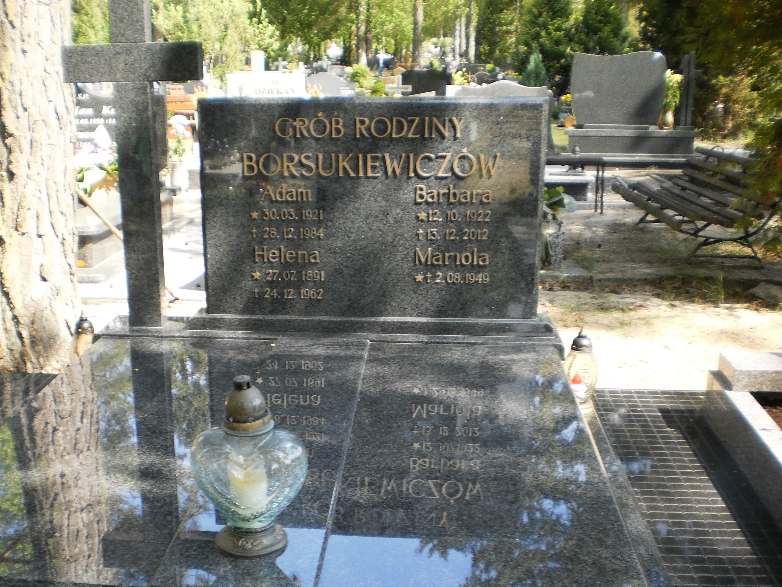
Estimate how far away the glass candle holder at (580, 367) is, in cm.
318.1
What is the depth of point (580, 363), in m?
3.124
